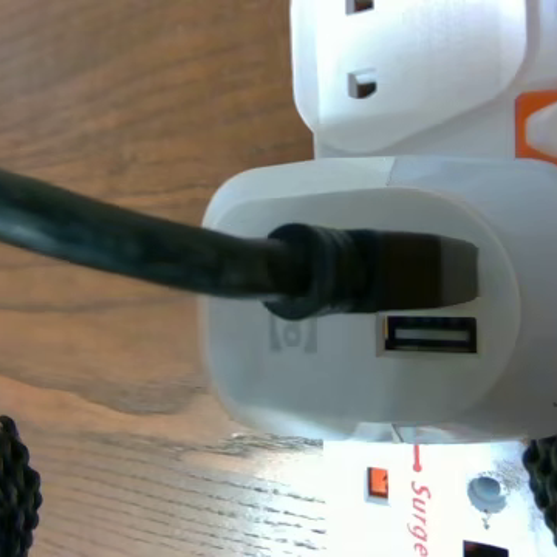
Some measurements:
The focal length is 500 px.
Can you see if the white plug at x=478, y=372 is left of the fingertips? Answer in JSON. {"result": false}
